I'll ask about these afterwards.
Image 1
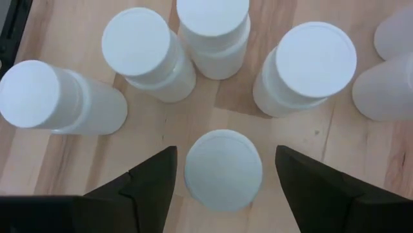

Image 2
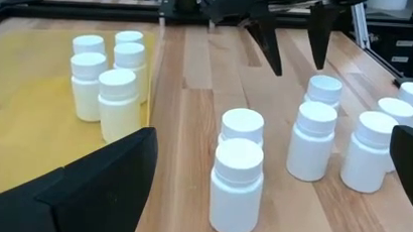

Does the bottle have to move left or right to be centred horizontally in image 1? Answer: Right
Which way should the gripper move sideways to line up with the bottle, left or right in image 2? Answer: Right
